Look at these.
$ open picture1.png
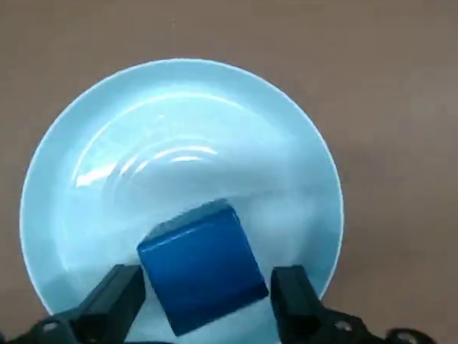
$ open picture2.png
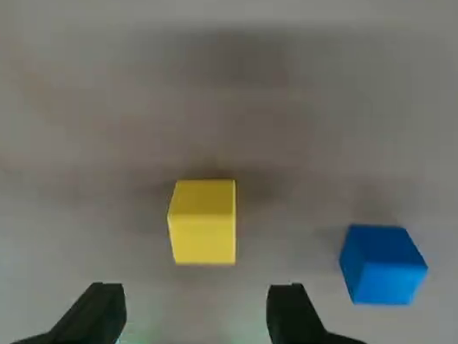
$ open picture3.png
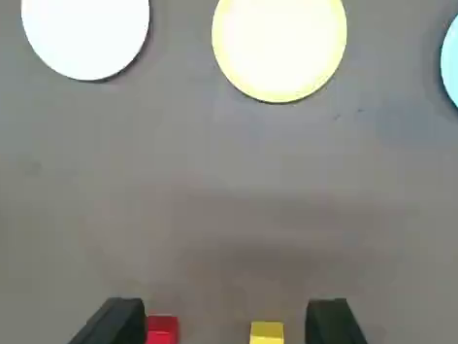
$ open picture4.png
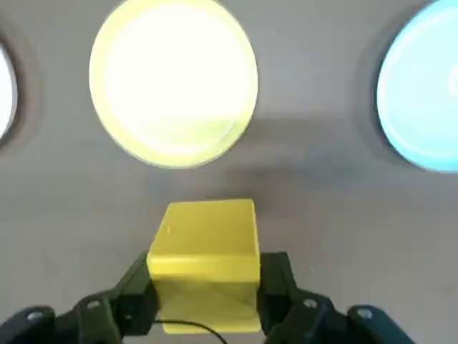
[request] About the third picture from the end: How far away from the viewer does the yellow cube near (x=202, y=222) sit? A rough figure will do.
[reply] As far as I can tell, the yellow cube near (x=202, y=222) is 24 cm from the camera.
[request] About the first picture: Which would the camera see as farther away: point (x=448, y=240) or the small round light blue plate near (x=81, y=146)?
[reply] Of point (x=448, y=240) and the small round light blue plate near (x=81, y=146), the one with the larger depth is point (x=448, y=240).
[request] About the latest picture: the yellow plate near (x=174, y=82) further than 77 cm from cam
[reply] no
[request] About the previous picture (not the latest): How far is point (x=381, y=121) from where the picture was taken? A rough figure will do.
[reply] As far as I can tell, point (x=381, y=121) is 53 cm from the camera.
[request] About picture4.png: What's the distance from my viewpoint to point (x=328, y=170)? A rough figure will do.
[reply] The range from the camera to point (x=328, y=170) is 34 cm.
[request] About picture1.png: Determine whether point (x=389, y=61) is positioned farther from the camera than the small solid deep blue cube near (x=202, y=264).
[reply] yes
